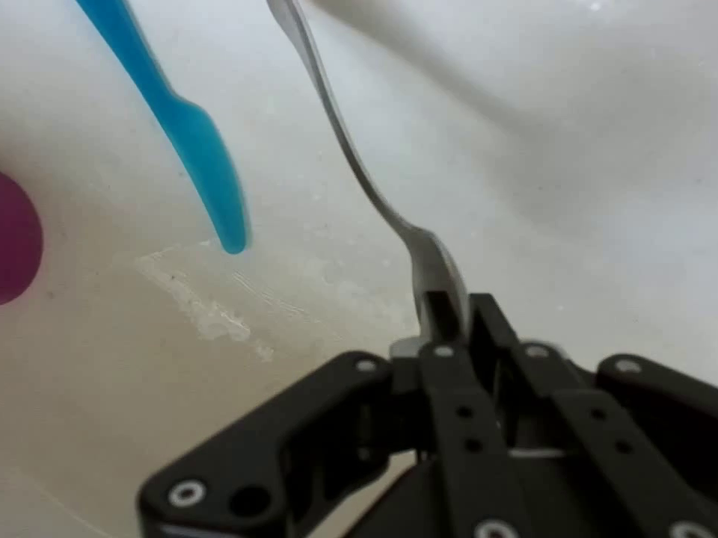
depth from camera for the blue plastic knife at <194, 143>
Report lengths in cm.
27.0 cm

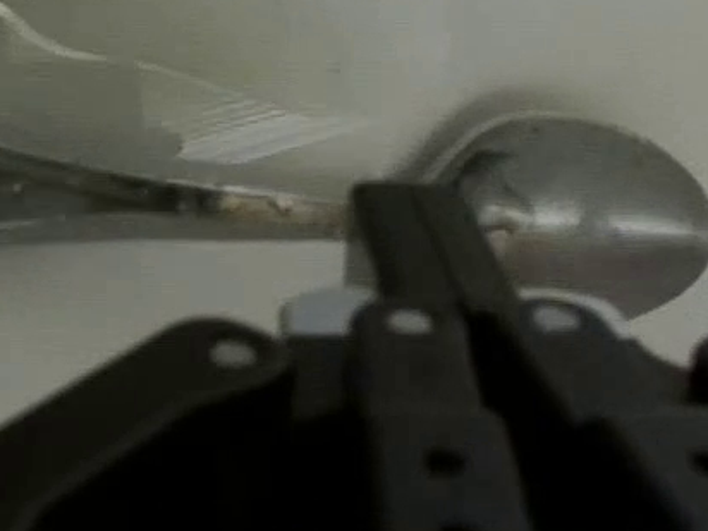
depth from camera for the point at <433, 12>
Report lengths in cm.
22.0 cm

